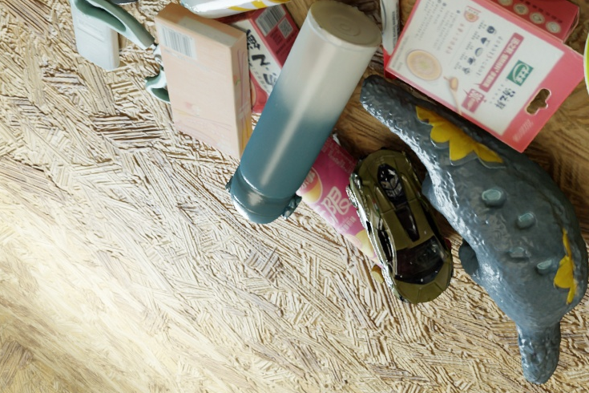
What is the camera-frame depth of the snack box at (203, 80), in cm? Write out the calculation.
Edge pixels: (167, 4), (239, 158)
True size across the view: about 16.3 cm
Size in pixels = sqrt((239 - 167)^2 + (158 - 4)^2) = 170 px
Focal length: about 740 px
Distance = focal length * true size / size in pixels = 740 * 16.3 / 170 = 71.0 cm
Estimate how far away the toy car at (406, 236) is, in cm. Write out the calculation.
Edge pixels: (372, 152), (430, 300)
True size across the view: about 15.2 cm
Size in pixels = sqrt((430 - 372)^2 + (300 - 152)^2) = 159 px
Distance = focal length * true size / size in pixels = 740 * 15.2 / 159 = 70.7 cm
